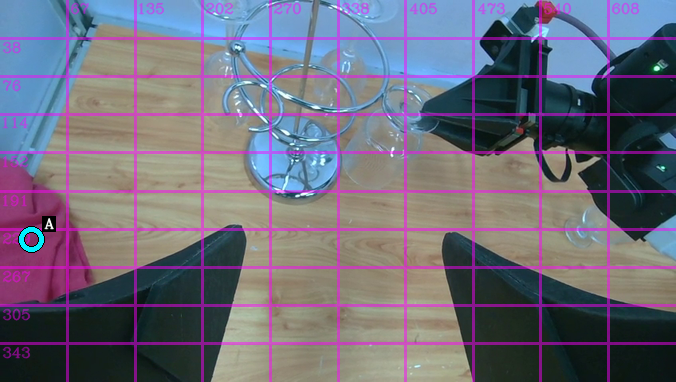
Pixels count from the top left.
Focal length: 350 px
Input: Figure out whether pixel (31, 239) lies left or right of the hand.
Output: left
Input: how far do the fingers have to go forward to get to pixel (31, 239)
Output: 11.4 centimetres from the fingertips.
